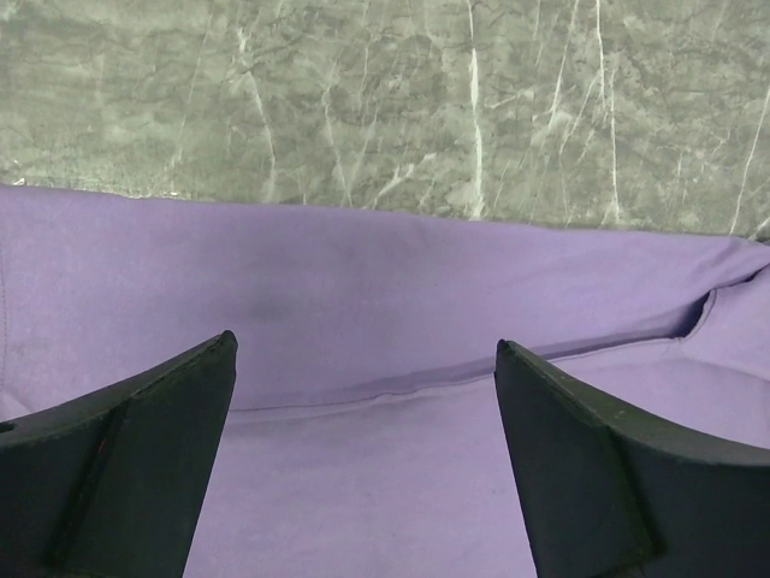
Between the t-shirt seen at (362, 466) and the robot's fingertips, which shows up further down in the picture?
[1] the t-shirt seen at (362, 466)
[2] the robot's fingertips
[1]

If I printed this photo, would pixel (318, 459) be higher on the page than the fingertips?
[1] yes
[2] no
[2]

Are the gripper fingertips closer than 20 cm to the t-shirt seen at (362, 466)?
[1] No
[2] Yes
[2]

